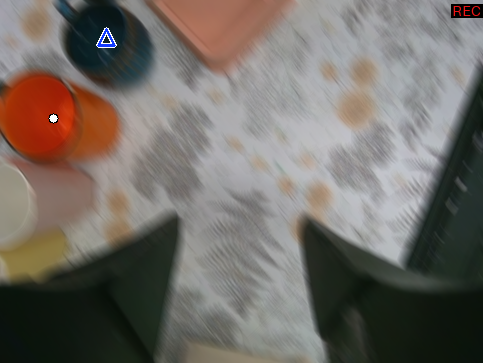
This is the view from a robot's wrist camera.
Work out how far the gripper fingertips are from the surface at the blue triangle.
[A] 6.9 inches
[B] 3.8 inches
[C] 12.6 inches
[C] 12.6 inches
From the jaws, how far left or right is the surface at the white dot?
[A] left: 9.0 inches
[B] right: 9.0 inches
[A] left: 9.0 inches
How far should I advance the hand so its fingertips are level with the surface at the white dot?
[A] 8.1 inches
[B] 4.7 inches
[A] 8.1 inches
